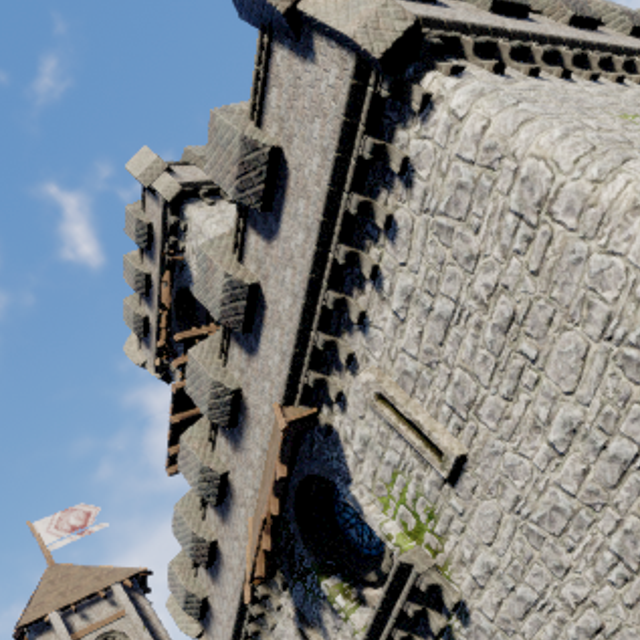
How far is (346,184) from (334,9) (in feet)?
8.78

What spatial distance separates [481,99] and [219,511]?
13696 millimetres

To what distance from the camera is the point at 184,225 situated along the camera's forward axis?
29001 millimetres

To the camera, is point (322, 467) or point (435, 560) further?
point (322, 467)

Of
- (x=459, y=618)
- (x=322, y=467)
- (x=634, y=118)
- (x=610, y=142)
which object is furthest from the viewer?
(x=322, y=467)

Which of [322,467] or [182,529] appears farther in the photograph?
[182,529]

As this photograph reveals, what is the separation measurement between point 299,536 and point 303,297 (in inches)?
258

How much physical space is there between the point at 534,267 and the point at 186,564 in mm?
17148

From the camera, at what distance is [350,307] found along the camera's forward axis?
1253 centimetres

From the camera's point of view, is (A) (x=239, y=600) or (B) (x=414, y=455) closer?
(B) (x=414, y=455)

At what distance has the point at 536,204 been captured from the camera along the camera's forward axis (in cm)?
896

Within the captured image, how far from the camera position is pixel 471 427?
1070 cm

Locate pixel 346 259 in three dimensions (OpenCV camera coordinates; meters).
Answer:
(0.52, -1.07, 12.04)

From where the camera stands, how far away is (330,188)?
11.8 m

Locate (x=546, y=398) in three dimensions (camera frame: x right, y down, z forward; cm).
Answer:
(342, 120, 937)

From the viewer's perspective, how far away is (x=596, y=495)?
29.4ft

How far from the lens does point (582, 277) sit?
8562 millimetres

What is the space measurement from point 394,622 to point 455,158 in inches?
362

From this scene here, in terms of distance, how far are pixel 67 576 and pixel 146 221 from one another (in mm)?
22303

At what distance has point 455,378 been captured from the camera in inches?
425

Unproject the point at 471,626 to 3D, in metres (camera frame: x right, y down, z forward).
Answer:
(2.90, 5.90, 11.64)

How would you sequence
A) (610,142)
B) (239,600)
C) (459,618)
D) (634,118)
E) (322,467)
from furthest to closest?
(239,600)
(322,467)
(459,618)
(634,118)
(610,142)

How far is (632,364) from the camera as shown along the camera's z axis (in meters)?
8.17
